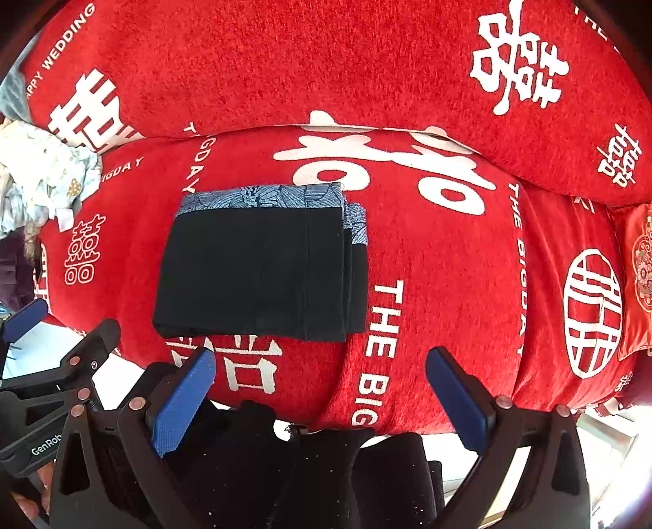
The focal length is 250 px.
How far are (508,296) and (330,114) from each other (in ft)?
1.353

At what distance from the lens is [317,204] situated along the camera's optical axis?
0.979 ft

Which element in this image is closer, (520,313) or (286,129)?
(520,313)

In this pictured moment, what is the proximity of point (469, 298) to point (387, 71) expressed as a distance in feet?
1.136

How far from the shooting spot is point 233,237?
1.017ft

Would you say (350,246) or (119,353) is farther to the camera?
(119,353)

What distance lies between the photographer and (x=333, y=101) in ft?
1.034

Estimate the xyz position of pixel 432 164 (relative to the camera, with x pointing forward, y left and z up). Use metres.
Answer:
(0.363, -0.185, 0.194)

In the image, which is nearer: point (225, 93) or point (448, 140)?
point (225, 93)

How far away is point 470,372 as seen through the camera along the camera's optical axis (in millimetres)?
311

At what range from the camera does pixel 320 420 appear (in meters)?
0.336

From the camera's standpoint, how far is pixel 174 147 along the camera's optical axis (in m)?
0.430

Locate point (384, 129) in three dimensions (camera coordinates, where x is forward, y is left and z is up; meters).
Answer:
(0.385, -0.111, 0.271)

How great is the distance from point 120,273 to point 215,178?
0.295m

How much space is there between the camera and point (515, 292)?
1.072 feet

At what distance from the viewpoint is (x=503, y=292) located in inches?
12.79

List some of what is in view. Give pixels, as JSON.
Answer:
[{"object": "red embroidered cushion", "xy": [640, 277]}]

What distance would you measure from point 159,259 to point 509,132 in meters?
0.659
